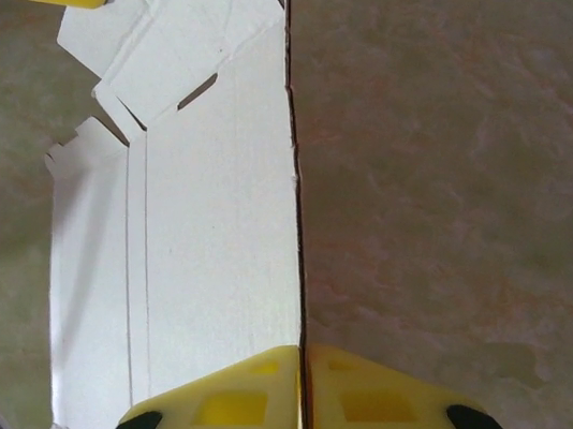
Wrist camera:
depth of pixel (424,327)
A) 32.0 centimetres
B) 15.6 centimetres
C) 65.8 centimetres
A) 32.0 centimetres

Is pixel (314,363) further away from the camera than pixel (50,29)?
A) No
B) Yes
A) No

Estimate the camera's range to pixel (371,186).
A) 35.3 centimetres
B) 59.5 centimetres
A) 35.3 centimetres

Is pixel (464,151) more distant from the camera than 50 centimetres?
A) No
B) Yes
A) No

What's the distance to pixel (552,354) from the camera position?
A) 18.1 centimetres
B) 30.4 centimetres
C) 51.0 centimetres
B) 30.4 centimetres

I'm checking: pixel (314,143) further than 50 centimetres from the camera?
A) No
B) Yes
A) No

